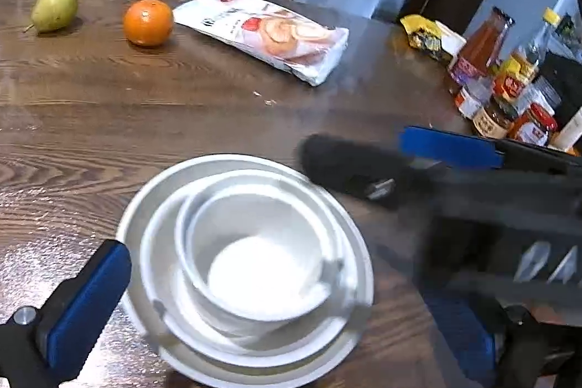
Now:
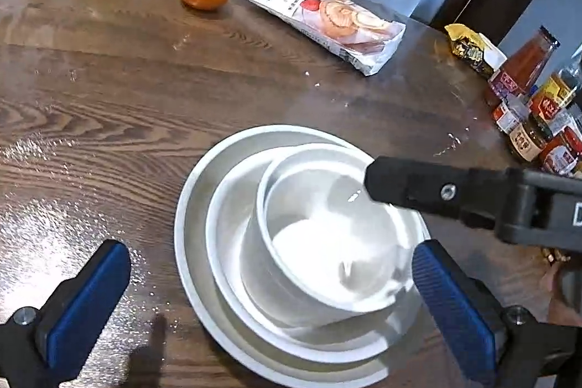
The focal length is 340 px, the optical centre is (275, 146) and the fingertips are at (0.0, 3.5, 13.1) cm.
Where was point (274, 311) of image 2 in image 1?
[223, 326]
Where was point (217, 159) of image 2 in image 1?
[149, 195]
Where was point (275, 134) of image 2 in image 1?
[202, 165]
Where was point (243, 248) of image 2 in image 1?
[182, 279]
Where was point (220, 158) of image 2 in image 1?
[152, 194]
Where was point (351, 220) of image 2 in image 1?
[280, 234]
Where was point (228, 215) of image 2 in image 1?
[158, 252]
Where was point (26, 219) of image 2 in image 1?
[6, 263]
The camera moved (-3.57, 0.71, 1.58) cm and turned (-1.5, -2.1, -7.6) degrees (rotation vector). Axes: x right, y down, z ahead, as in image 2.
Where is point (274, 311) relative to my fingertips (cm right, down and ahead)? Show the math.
In image 1: (223, 326)
Lens distortion: too large to triangulate
Estimated depth ≈ 14.0 cm
Right of the camera ≈ -0.1 cm
Down from the camera ≈ 7.4 cm
Offset = (right, down, depth) - fingertips = (-0.1, 7.4, 14.0) - (0.0, 3.5, 13.1) = (-0.1, 3.9, 0.9) cm
Between the fingers? no
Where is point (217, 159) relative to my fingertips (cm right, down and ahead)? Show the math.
In image 1: (149, 195)
Lens distortion: too large to triangulate
Estimated depth ≈ 16.1 cm
Right of the camera = (x - centre x) · depth / focal length = (217 - 275) · 16.1 / 340 = -2.7 cm
Down from the camera = (y - centre y) · depth / focal length = (159 - 146) · 16.1 / 340 = 0.6 cm
Offset = (right, down, depth) - fingertips = (-2.7, 0.6, 16.1) - (0.0, 3.5, 13.1) = (-2.7, -2.9, 3.0) cm
Between the fingers? no
